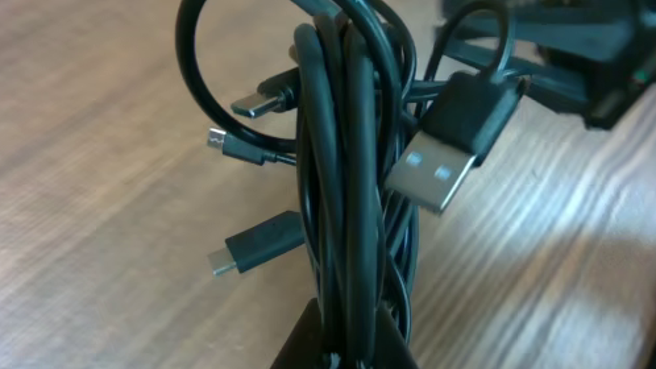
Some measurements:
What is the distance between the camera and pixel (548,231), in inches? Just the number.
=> 13.0
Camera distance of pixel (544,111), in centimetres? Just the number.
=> 36.4
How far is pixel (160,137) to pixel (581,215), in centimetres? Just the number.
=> 32.8
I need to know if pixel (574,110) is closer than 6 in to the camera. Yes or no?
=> No.
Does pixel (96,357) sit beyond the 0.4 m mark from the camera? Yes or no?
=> No.
